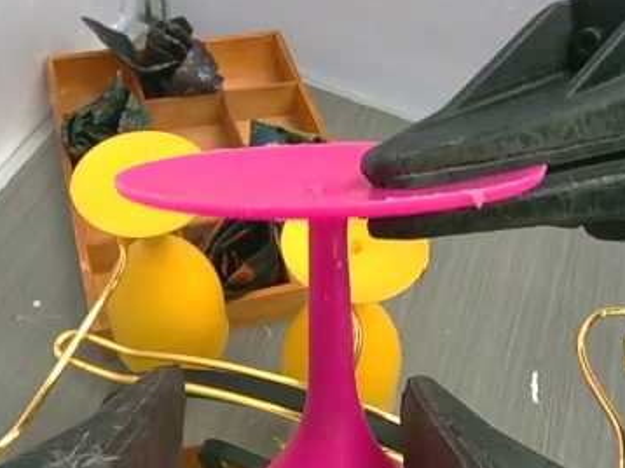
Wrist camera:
Need depth of pixel (604,423) from the camera. Answer in inches. Roughly is fine. Answer in a sentence.
Pixel (604,423) sits about 24 inches away.
Which of these two is further from the camera: pixel (315,205), pixel (624,432)? Answer in a sentence.
Pixel (624,432) is more distant.
how far away is pixel (222,282) from the camera in this shot
Answer in inches. Roughly is fine. Answer in a sentence.
I'd estimate 23 inches.
What margin of depth does pixel (51,159) have over pixel (570,416), in inches? Roughly is fine. Tell me briefly.
5 inches more distance.
Find the distance between pixel (2,126) and the camera. Answer in inches. Roughly is fine. Answer in a sentence.
The depth is 28 inches.
Determine the distance from pixel (315,205) to pixel (624,432). Answer in inches. Roughly is fine. Answer in a sentence.
I get 23 inches.
What's the spatial distance between pixel (51,159) and pixel (570,416), in inches? Roughly is fine. Answer in a sentence.
They're about 22 inches apart.
